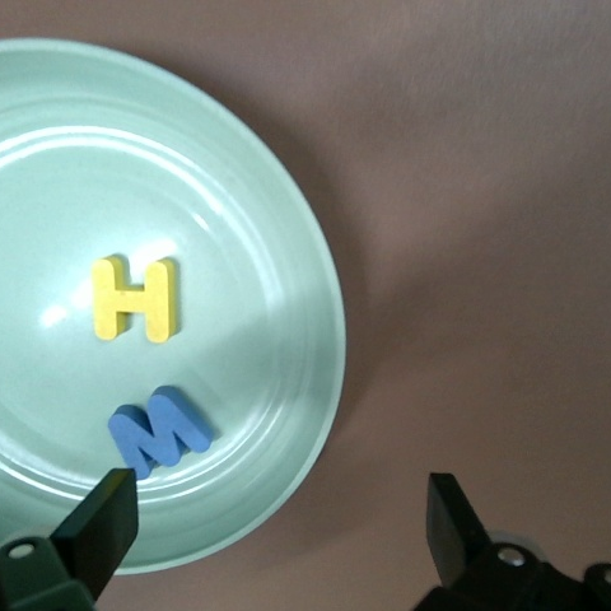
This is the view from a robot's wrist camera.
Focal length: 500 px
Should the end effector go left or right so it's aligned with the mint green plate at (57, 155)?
The mint green plate at (57, 155)? left.

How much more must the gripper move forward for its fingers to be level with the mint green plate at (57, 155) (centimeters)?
The mint green plate at (57, 155) is 2.6 centimeters ahead.

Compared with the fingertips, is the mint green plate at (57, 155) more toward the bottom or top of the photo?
The mint green plate at (57, 155) is closer to the top edge than the fingertips.

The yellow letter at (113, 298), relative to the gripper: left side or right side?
Pretty sure it's left.

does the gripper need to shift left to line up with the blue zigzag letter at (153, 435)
yep

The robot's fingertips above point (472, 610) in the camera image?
Yep.

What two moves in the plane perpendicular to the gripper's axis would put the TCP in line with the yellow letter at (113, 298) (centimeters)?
The sideways and vertical offset from the gripper's axis to the yellow letter at (113, 298) is 6.7 centimeters left and 6.5 centimeters up.

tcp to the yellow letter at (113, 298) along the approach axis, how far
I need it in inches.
It's 1.2 inches.

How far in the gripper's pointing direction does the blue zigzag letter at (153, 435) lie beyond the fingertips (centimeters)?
Roughly 4.4 centimeters ahead of the tips.

